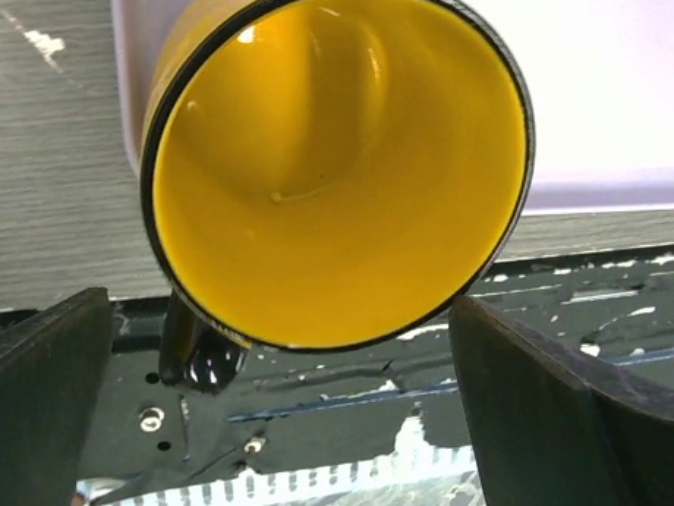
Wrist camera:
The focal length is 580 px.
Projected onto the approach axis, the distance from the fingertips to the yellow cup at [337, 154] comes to 2.7 inches.
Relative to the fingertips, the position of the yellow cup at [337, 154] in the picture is higher.
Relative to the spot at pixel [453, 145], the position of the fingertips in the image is lower.
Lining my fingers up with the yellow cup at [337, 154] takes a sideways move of 0.8 inches right.
